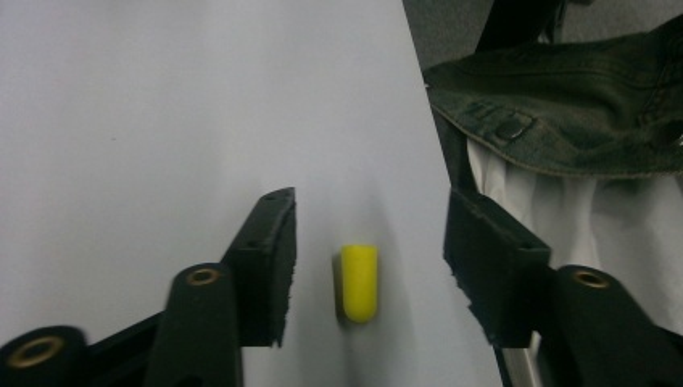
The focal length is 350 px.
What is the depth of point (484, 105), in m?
0.285
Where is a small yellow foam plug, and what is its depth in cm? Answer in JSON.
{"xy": [360, 282], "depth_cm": 11.7}
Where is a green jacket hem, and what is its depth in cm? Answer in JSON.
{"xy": [564, 104], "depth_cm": 29.1}
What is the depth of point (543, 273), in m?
0.069
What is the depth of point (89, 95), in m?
0.137
